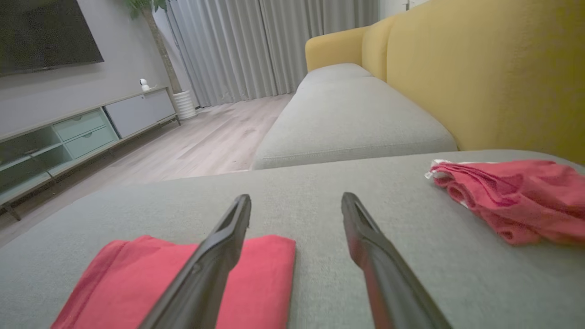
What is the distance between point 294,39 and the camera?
3.284 meters

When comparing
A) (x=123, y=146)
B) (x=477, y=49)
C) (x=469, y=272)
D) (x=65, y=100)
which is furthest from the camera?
(x=123, y=146)

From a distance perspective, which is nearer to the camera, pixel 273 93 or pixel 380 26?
pixel 380 26

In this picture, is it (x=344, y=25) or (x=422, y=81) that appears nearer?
(x=422, y=81)

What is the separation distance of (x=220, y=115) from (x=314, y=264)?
10.306 feet

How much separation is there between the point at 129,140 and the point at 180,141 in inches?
35.58

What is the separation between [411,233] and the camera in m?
0.243

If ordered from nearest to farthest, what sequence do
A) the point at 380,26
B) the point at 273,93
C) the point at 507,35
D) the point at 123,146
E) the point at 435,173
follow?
the point at 435,173, the point at 507,35, the point at 380,26, the point at 123,146, the point at 273,93

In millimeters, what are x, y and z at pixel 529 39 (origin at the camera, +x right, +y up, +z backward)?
(427, 258, -374)

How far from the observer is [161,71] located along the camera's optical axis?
3026mm

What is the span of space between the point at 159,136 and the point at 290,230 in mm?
2933

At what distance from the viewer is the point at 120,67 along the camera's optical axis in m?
2.437

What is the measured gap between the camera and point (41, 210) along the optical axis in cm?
145.0

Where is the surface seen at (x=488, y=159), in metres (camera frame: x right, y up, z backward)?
(0.330, 0.039, -0.369)

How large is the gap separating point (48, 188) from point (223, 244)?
2641mm

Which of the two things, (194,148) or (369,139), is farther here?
(194,148)

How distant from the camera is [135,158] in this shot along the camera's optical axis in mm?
2044

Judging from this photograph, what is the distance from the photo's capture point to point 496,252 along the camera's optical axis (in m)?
0.207

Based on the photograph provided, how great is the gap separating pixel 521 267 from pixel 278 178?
13.02 inches

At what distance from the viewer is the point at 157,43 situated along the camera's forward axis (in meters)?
2.865

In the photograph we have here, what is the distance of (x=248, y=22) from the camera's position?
3240 mm

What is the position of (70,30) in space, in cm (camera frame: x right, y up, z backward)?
(-203.4, 138.5, -191.4)

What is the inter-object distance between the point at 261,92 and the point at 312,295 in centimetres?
394.0
